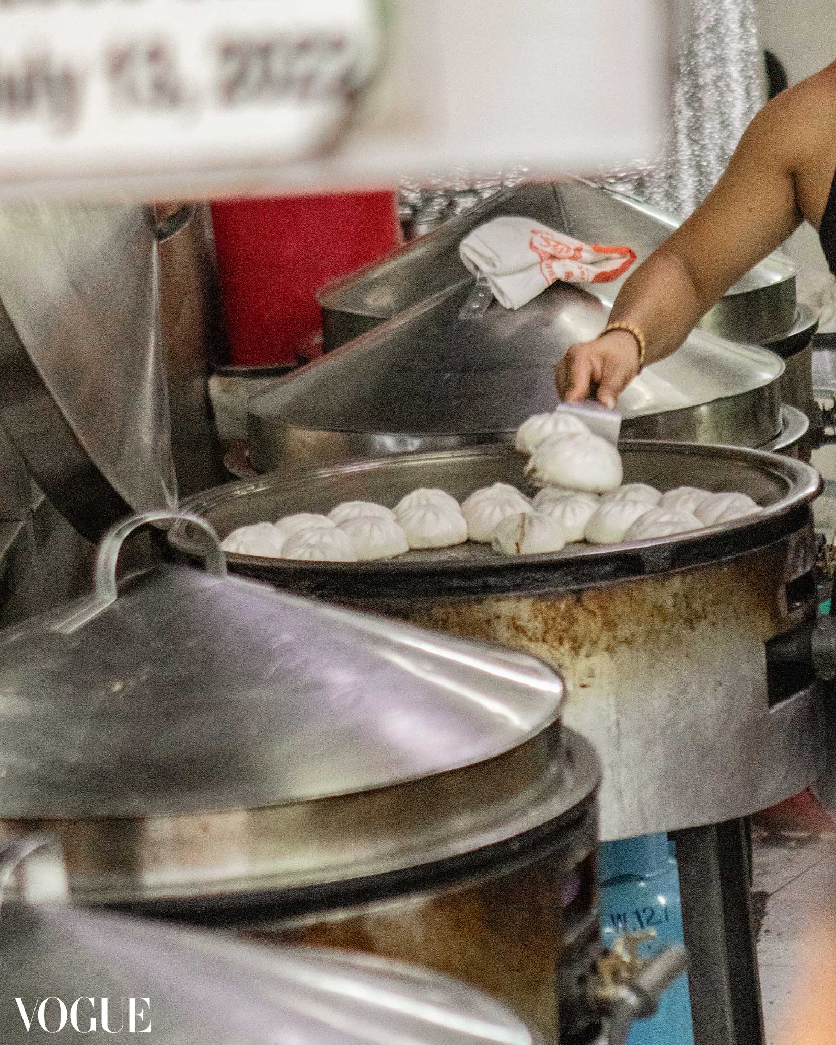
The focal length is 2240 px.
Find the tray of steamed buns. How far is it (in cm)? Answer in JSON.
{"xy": [501, 510], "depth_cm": 232.2}
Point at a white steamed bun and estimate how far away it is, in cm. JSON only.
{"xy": [577, 464], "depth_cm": 232.2}
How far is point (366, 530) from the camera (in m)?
2.29
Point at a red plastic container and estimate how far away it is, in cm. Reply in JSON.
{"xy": [291, 265], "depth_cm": 350.5}
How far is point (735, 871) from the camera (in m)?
2.16
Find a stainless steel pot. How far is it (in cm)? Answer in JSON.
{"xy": [613, 619], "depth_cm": 203.9}
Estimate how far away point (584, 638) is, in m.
2.04
